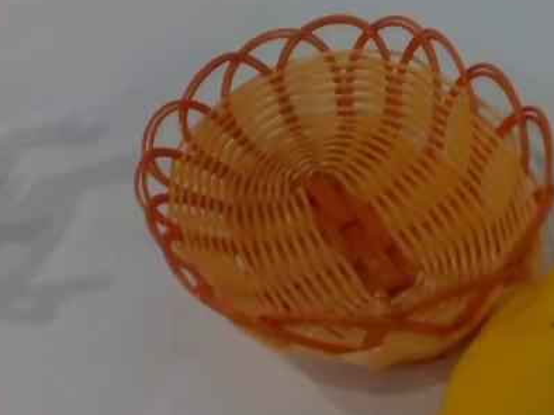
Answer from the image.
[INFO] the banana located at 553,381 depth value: 8.0 in
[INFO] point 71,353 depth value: 12.6 in
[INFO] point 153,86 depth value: 18.1 in
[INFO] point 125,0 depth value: 22.7 in
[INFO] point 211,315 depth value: 12.0 in
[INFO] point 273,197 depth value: 12.8 in
